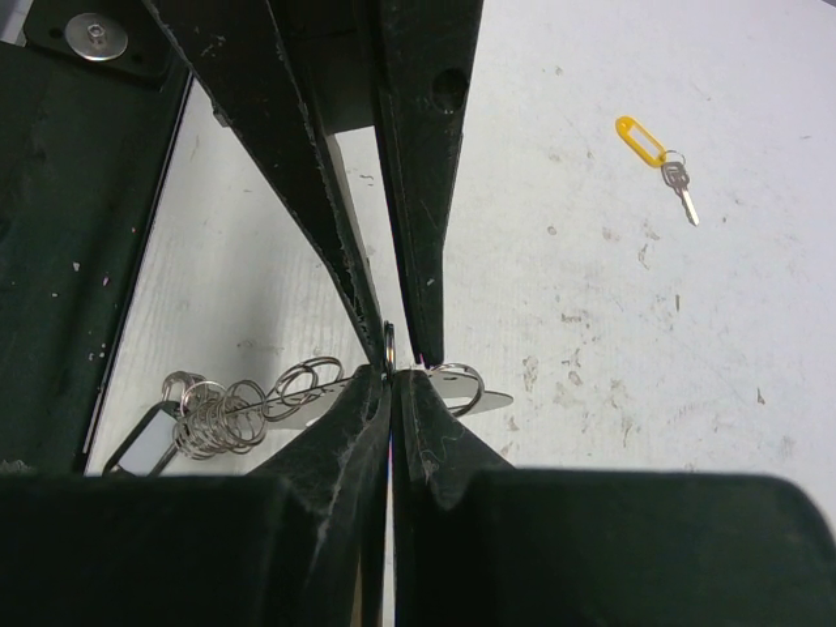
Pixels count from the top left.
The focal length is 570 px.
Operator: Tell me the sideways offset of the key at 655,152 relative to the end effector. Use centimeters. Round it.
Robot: Right 20 cm
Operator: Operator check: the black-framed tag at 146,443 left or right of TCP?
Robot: Left
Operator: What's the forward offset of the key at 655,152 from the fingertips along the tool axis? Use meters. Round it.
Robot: Roughly 0.30 m
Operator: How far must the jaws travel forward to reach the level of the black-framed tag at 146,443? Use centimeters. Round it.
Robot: Roughly 4 cm
